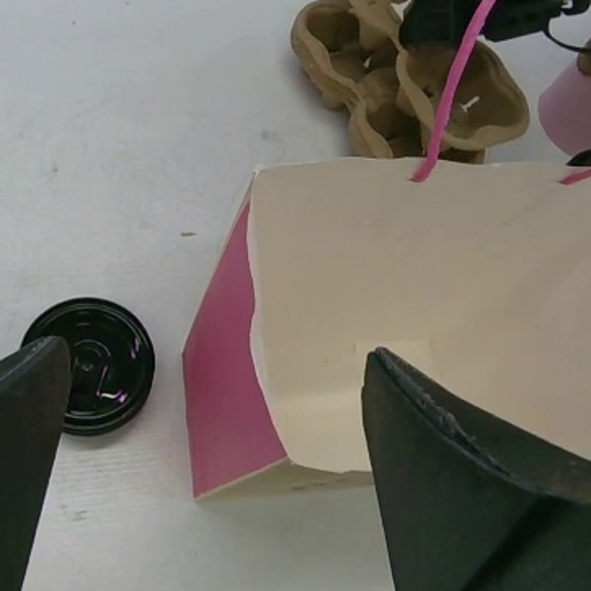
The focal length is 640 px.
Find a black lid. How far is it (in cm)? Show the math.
Position in the image: (110, 342)
Endpoints: (68, 301), (125, 424)
Apparent size = sqrt((125 - 68)^2 + (424 - 301)^2) = 136 px
True size ≈ 9.3 cm
Distance = focal length * true size / apparent size = 640 * 9.3 / 136 = 43.8 cm
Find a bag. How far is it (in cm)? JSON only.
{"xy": [585, 304], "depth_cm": 35.4}
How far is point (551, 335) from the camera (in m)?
0.387
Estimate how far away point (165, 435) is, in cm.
46.7
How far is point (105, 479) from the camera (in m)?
0.448
